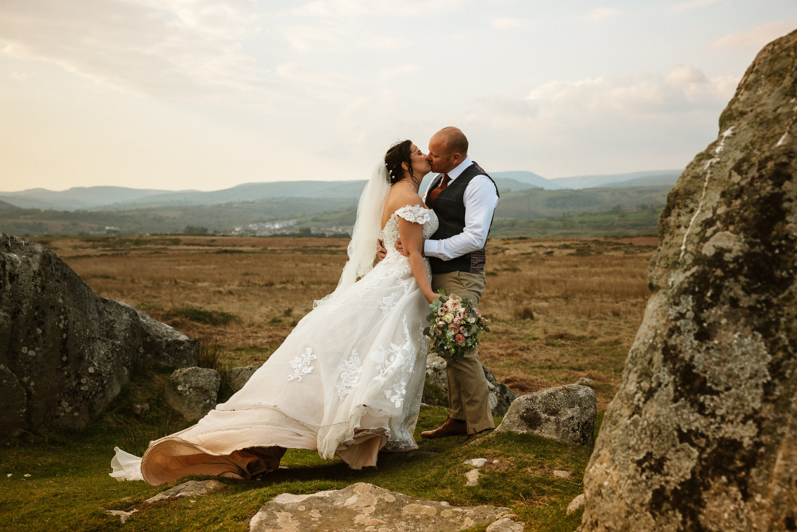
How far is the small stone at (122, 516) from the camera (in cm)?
353.7
